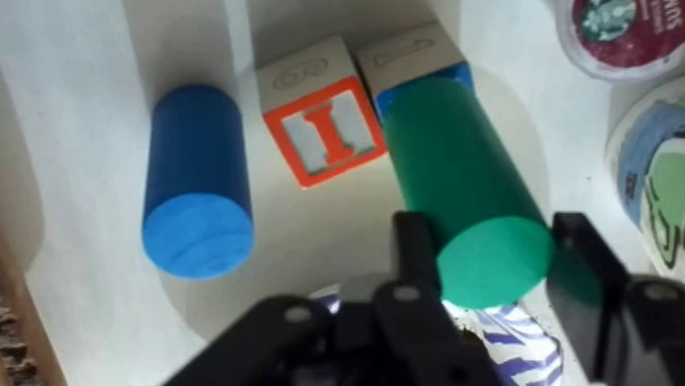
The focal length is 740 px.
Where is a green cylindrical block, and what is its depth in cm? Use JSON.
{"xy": [457, 172], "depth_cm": 16.9}
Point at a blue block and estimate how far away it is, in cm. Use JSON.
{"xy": [198, 218], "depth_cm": 18.9}
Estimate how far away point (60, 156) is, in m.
0.240
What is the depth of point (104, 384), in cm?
30.2
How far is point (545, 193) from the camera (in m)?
0.284
